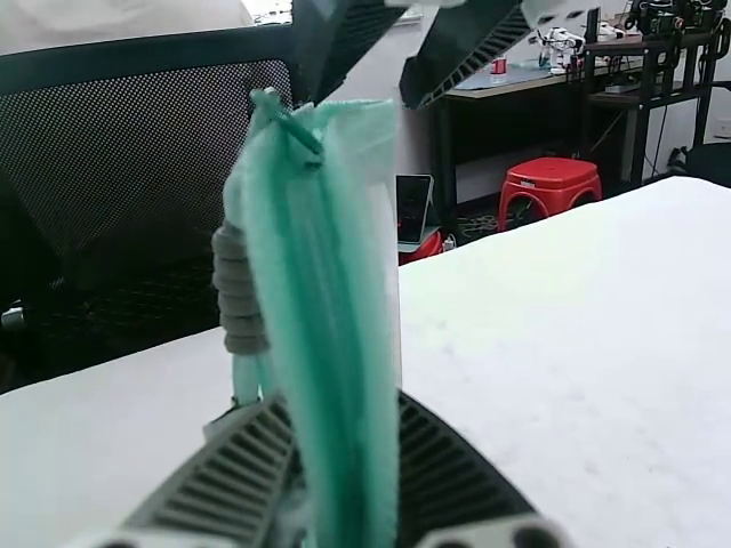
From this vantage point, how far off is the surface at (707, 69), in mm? Its depth is about 2177 mm.
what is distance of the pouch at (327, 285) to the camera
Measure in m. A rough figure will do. The pouch at (327, 285) sits about 0.10 m away.
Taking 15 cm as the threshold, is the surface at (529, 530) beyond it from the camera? no
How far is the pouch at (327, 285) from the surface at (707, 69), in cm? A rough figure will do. 269 cm or so.
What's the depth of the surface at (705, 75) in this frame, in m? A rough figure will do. Maybe 2.19 m.
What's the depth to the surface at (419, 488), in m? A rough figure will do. It's about 0.09 m away.
